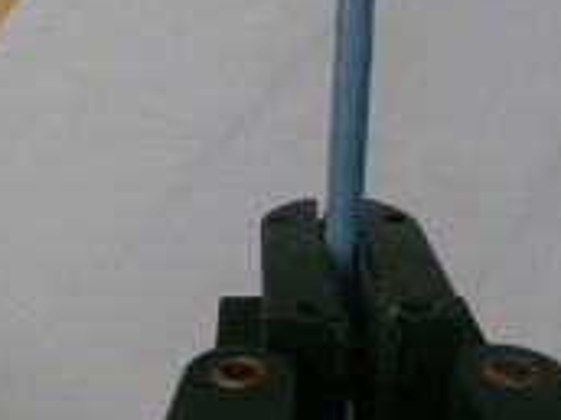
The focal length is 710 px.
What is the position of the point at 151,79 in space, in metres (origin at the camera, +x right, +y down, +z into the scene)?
(-0.054, -0.055, 0.296)

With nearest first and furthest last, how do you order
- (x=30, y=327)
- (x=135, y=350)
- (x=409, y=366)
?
(x=409, y=366) < (x=135, y=350) < (x=30, y=327)

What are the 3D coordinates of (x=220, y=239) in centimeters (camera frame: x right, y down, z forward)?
(-2.2, 1.1, 25.4)

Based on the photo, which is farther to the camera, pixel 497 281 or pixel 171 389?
pixel 171 389

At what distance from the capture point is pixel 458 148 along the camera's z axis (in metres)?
0.229

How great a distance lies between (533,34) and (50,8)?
225 mm

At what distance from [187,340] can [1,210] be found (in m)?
0.118

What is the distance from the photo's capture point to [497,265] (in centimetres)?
21.1

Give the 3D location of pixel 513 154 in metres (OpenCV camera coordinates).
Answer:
(0.072, -0.017, 0.221)

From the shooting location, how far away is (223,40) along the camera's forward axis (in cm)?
28.7

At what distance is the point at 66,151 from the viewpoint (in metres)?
0.302

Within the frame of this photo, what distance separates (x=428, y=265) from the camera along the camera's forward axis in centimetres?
8.9

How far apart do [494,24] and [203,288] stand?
0.134 m

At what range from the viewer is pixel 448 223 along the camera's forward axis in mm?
222

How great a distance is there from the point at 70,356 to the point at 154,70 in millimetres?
122

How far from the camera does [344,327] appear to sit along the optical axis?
81 millimetres

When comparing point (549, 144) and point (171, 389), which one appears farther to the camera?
point (171, 389)

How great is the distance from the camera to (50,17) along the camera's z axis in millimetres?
338

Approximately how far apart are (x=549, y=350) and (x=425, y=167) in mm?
68

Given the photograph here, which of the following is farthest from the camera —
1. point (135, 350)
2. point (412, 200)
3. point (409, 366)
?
point (135, 350)

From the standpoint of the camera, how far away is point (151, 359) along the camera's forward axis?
9.78 inches
